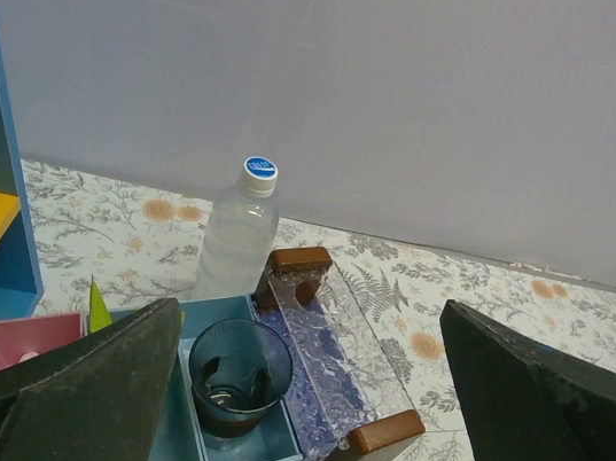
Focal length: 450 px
* **viewer distance to the brown block @ 379,442:** 31.2 centimetres
* **the brown block @ 379,442 L-R distance from jaws:** 4.5 centimetres to the right
* **gripper advance to level with the cup:** 10.8 centimetres
